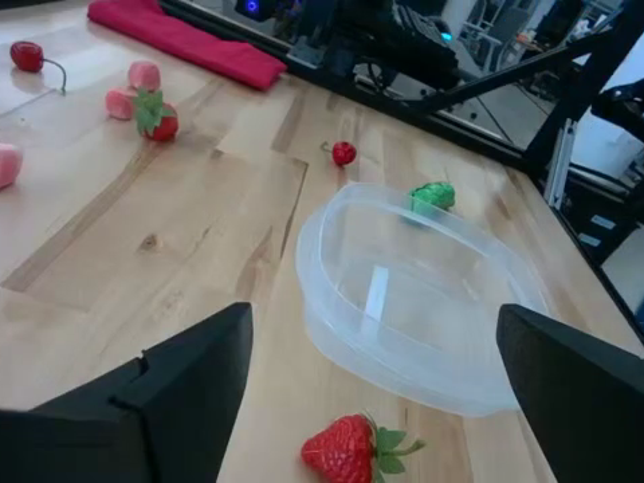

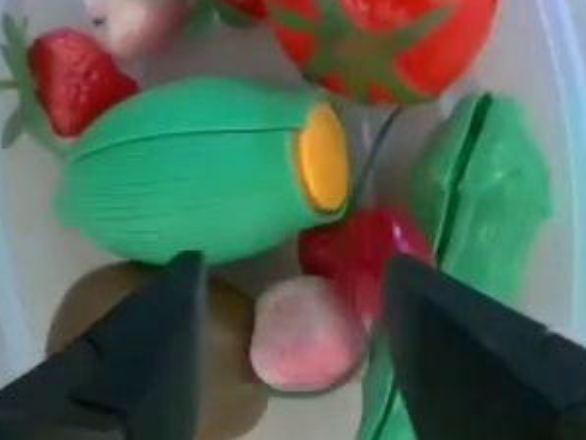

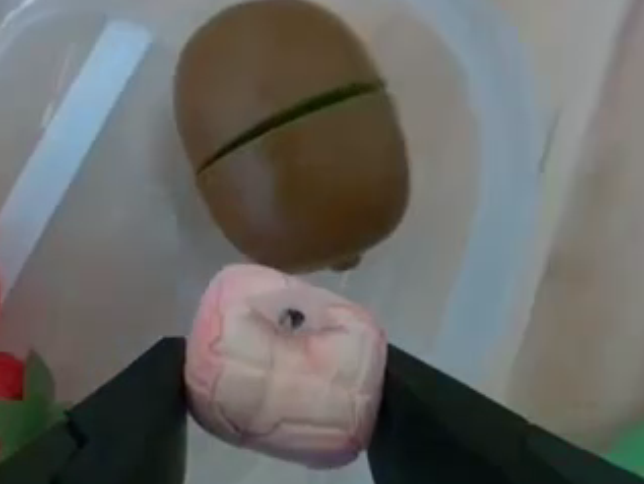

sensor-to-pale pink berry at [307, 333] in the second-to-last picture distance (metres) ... 0.160
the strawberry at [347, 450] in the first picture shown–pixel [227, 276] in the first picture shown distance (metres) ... 0.133
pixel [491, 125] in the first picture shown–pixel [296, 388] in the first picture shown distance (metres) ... 0.777
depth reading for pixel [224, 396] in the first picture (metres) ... 0.086
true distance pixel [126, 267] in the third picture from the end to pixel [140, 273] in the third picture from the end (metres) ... 0.009
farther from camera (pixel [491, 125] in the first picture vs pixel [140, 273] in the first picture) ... pixel [491, 125] in the first picture
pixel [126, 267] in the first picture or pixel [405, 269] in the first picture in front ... pixel [126, 267] in the first picture
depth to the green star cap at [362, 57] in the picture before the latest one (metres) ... 0.139
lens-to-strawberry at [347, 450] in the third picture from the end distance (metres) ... 0.209
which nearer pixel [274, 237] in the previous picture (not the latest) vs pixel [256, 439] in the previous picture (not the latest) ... pixel [274, 237] in the previous picture (not the latest)
